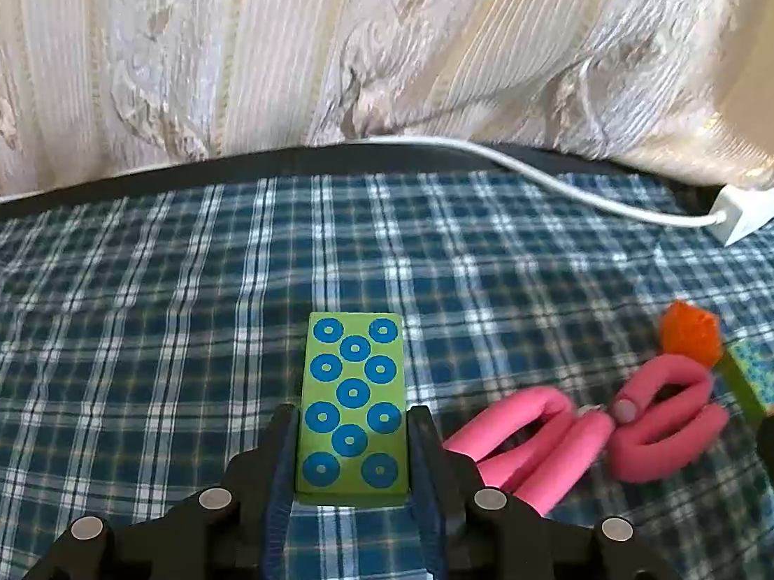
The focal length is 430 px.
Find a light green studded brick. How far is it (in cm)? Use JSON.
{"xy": [354, 390], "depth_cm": 12.0}
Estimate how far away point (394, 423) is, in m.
0.114
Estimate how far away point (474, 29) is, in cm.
23.3
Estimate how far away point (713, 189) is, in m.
0.262
